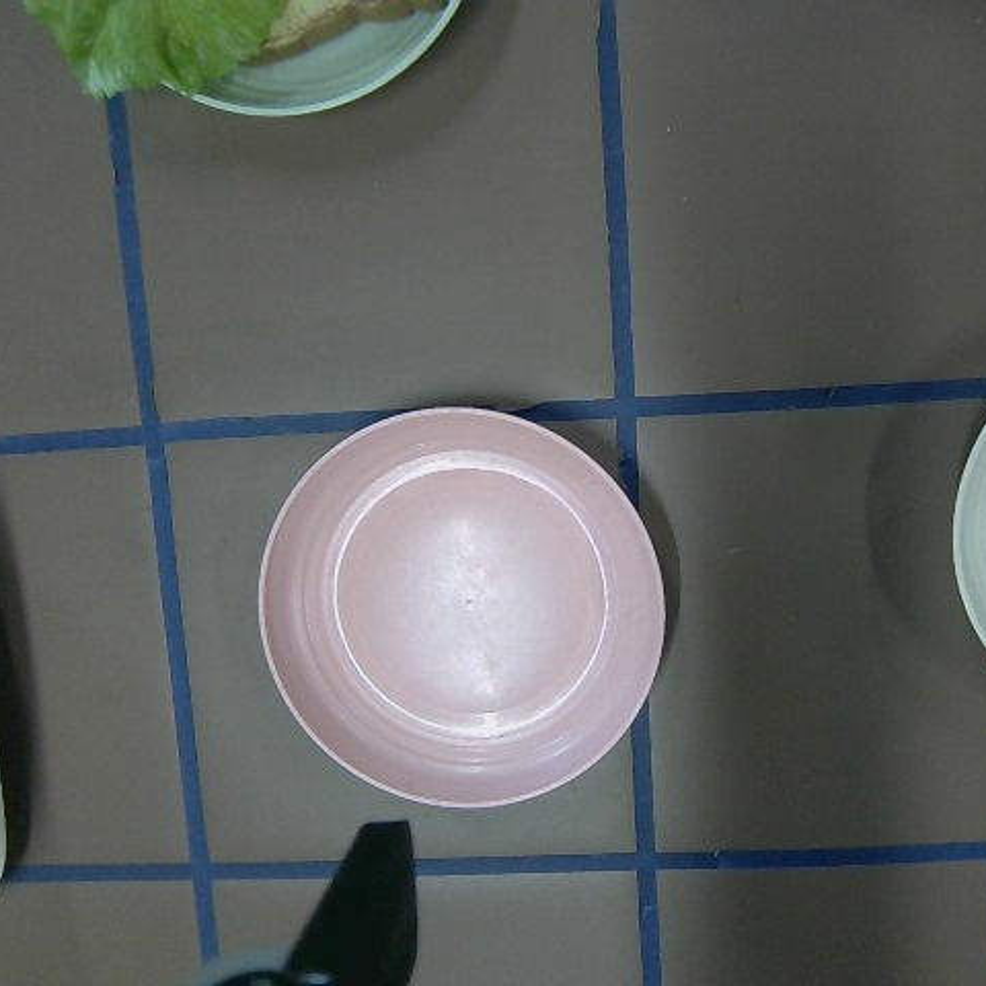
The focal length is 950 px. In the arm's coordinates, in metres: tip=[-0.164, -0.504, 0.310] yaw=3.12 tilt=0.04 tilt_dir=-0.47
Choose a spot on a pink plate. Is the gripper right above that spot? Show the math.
Pink plate: pixel (461, 594)
Where the gripper would land: (678, 548)
Offset right in the image ≈ -0.113 m
Offset up in the image ≈ -0.022 m
Image right, in the arm's axes = (cos(yaw), sin(yaw)) = (cos(3.12), sin(3.12)) = (-1.000, 0.022)
Image up, in the arm's axes = (-sin(yaw), cos(yaw)) = (-0.022, -1.000)
Move = offset right × image right + offset up × image up = -0.113 × (-1.000, 0.022) + (-0.022) × (-0.022, -1.000) = (0.113, 0.020) m
New position = tip + move = (-0.164, -0.504) + (0.113, 0.020) = (-0.051, -0.484) m
Distance to move = √(0.113² + 0.020²) = 0.115 m
Lined up (within 0.02 m)? 0.115 ≥ 0.02, so no
